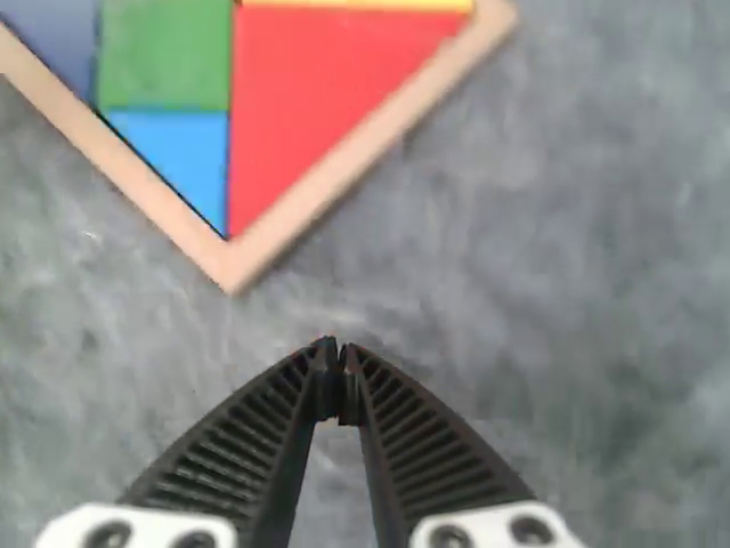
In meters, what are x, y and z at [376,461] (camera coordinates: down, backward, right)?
(0.034, -0.092, 0.003)

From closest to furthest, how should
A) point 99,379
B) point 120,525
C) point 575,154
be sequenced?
point 120,525 < point 99,379 < point 575,154

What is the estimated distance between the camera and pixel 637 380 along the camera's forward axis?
152 millimetres

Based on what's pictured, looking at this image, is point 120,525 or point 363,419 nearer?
point 120,525

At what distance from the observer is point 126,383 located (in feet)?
0.46

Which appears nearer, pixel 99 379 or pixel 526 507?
pixel 526 507

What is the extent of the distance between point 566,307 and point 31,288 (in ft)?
0.49

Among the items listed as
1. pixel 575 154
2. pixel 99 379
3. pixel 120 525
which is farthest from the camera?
pixel 575 154

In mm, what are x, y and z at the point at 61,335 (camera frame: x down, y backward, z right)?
(18, -140, -80)

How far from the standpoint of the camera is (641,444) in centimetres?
14.9

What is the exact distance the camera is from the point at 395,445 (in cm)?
9.2

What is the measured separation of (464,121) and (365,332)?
2.78 inches

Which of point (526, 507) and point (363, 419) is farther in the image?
point (363, 419)

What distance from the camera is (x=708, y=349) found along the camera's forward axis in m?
0.15

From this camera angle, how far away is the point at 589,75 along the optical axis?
16.3 cm

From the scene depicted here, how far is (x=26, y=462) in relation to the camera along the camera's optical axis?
13.4 centimetres

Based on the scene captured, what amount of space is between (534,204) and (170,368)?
11.5cm

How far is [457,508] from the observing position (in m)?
0.08

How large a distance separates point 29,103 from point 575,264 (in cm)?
16.7

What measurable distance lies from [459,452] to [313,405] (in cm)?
3.5

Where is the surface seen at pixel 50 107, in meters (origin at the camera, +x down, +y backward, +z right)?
(-0.044, -0.144, -0.085)

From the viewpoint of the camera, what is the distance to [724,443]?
0.495 ft

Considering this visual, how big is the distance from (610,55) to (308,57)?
0.10 meters
